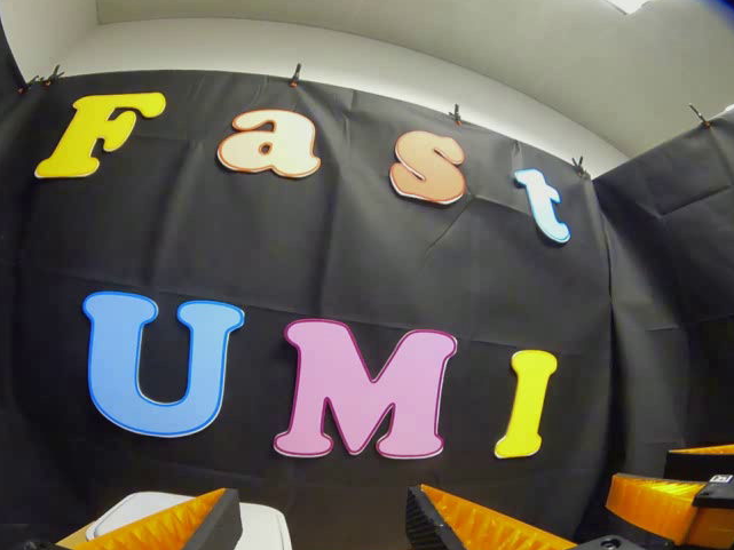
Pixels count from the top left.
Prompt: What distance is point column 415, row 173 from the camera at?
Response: 874 millimetres

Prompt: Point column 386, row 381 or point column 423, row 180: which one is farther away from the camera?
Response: point column 423, row 180

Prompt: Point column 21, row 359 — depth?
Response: 501 millimetres

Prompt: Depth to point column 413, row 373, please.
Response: 724 millimetres

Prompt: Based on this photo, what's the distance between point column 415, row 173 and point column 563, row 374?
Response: 693 millimetres

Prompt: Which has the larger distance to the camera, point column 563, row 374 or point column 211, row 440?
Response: point column 563, row 374

